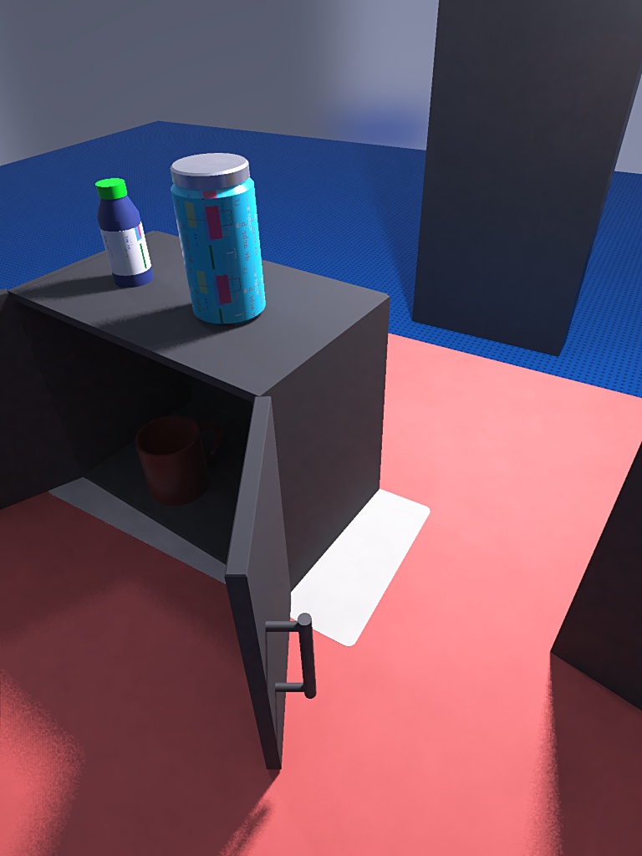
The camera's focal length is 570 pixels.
Of the point at [592, 536] and the jar seen at [219, 236], the camera is farther from the point at [592, 536].
Of the two, the point at [266, 239] and the bottle seen at [123, 235], the farther is the point at [266, 239].
The distance from the camera to the point at [226, 554] is 72.3 centimetres.
Comparing the point at [439, 242] and the point at [195, 388], the smaller distance from the camera belongs to the point at [195, 388].
The range from the camera to the point at [282, 830] is 49.9 centimetres.
distance from the bottle seen at [123, 235] to the jar seen at [219, 236] is roughly 16.6 centimetres
The point at [2, 434] is at a depth of 74.8 centimetres.
